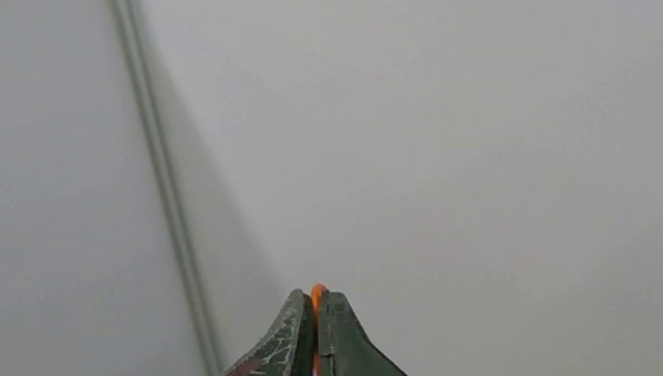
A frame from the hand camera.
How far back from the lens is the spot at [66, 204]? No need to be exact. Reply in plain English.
From where the picture was taken, the spot at [66, 204] is about 91 cm away.
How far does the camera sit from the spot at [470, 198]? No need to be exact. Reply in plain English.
The photo places the spot at [470, 198] at a depth of 74 cm.
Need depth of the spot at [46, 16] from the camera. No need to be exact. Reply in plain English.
The photo places the spot at [46, 16] at a depth of 89 cm.
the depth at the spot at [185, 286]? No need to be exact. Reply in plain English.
By my estimate, the spot at [185, 286] is 108 cm from the camera.
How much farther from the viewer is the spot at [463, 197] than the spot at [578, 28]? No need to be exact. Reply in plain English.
Seen from the camera, the spot at [463, 197] lies further off than the spot at [578, 28] by about 12 cm.
